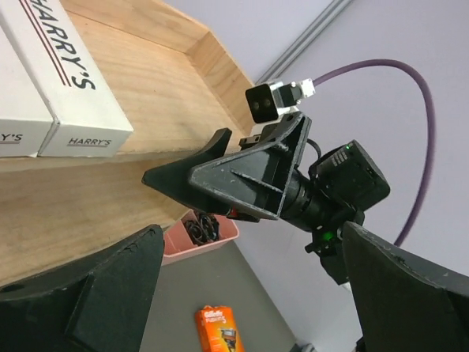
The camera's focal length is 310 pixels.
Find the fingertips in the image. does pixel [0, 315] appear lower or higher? lower
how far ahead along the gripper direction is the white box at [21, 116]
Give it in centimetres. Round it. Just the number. 5
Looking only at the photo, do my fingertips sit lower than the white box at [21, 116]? yes
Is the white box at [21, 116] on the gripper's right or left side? left
